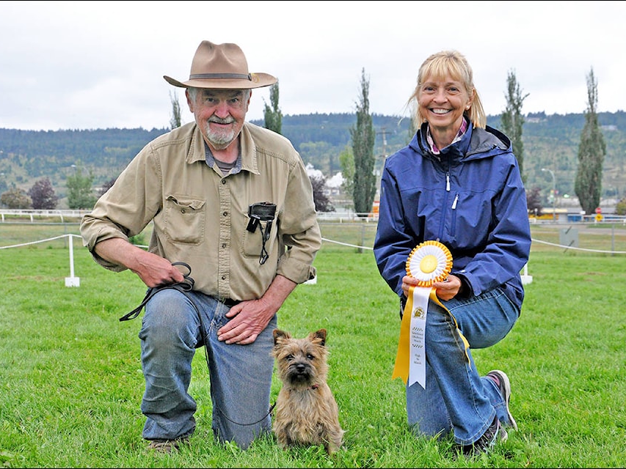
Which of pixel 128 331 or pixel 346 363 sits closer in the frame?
pixel 346 363

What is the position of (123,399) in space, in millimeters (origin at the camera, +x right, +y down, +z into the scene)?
(-1570, 1365, 5109)

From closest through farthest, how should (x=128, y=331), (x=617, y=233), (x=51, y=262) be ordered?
(x=128, y=331) < (x=51, y=262) < (x=617, y=233)

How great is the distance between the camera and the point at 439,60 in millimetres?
3864

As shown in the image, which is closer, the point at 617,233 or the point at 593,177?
the point at 617,233

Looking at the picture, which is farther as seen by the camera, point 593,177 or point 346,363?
point 593,177

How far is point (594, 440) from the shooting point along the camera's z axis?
400 centimetres

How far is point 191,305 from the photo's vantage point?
3.86 meters

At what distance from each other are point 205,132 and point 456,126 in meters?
1.60

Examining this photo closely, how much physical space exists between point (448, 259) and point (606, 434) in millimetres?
1734

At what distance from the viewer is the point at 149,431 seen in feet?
12.4

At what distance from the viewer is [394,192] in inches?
156

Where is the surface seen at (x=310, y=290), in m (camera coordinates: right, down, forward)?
(-0.04, 1.08, 11.87)

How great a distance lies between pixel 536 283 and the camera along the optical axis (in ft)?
45.3

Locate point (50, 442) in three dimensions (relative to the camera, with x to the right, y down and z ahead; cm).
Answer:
(-161, 128, 378)

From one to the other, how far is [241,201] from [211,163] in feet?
1.04

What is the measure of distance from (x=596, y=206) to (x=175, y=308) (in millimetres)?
53974

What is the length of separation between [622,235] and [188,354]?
3477 centimetres

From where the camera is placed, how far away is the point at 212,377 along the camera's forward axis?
13.6 ft

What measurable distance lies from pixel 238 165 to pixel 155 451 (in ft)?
6.05

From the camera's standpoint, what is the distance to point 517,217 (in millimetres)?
3660

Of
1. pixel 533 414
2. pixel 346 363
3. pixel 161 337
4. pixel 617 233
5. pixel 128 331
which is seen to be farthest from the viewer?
pixel 617 233

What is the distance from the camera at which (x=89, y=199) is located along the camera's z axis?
7354 cm
